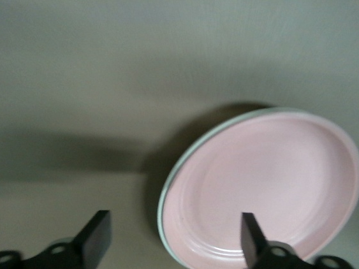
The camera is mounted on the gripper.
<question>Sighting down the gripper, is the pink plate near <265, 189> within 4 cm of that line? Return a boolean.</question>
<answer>False</answer>
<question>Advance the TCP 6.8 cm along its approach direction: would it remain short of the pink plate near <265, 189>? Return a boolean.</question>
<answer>True</answer>
